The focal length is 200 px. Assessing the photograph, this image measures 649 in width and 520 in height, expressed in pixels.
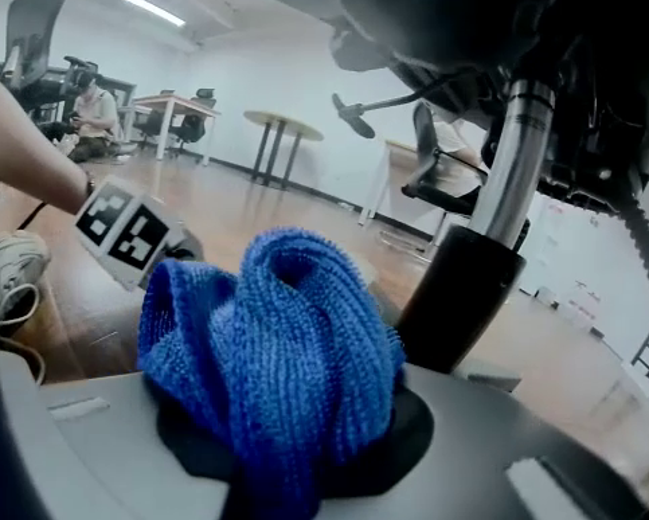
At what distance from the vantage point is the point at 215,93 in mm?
2333

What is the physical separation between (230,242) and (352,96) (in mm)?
2725

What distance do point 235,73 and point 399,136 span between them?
268.4 cm

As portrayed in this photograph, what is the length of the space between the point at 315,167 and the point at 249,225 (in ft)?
6.668

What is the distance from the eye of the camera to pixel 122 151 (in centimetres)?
132.6

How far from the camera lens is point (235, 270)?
1.518 ft

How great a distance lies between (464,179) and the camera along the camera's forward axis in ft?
3.393

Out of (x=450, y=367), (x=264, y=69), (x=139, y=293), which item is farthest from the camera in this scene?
(x=264, y=69)

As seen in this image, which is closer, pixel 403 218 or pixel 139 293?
pixel 139 293

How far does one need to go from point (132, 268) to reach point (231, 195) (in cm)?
121.2

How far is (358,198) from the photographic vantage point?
8.386ft

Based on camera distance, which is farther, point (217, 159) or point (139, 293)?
point (217, 159)

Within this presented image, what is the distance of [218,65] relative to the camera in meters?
2.203

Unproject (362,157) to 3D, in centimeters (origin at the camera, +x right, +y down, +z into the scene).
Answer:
(50.3, -129.6, 240.7)

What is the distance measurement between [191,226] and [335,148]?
7.672 feet

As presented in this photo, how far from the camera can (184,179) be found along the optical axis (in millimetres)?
1208

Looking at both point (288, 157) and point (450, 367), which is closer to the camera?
point (450, 367)

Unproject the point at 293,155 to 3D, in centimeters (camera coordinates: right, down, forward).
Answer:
(-39.3, -139.4, 246.5)

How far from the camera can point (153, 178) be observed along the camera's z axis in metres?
1.006

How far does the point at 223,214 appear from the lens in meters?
0.811

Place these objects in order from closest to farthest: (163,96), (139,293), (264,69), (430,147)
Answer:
(139,293) → (430,147) → (163,96) → (264,69)

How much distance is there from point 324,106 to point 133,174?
237.6 centimetres

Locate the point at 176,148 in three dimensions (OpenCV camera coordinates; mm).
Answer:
(-2260, -1714, 2372)
